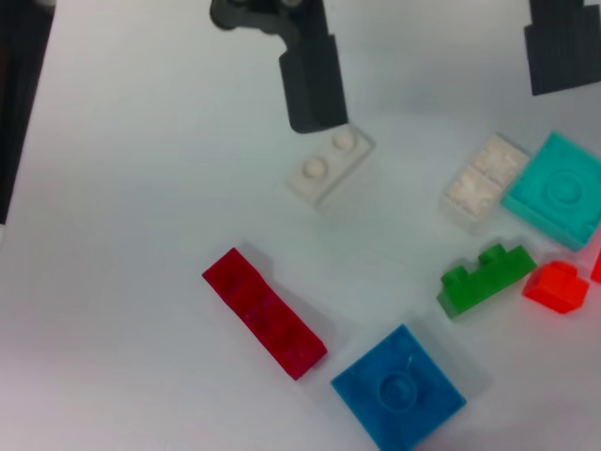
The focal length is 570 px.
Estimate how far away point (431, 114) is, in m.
0.224
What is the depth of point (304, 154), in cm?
22.1
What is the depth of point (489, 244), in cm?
20.9
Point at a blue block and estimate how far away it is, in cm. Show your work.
Location: (395, 390)
Edges: (367, 354), (429, 432)
Size in pixels = √((429 - 367)² + (432 - 354)²) = 100 px
True size ≈ 3.1 cm
Distance from the camera = focal length × true size / size in pixels = 570 × 3.1 / 100 = 17.7 cm
